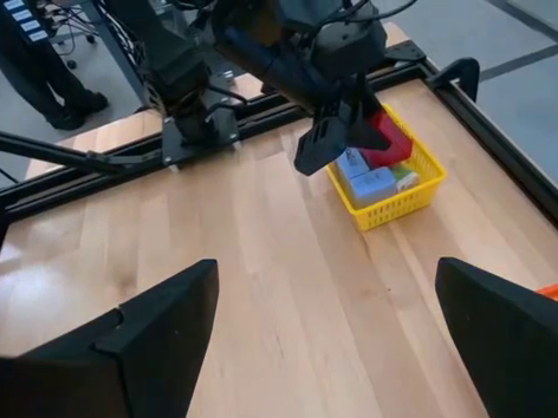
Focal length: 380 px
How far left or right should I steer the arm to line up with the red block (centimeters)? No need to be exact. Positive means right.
8
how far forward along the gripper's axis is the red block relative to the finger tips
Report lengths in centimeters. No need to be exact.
33
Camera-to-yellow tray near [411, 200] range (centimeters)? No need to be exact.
42
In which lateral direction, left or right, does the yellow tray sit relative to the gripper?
right
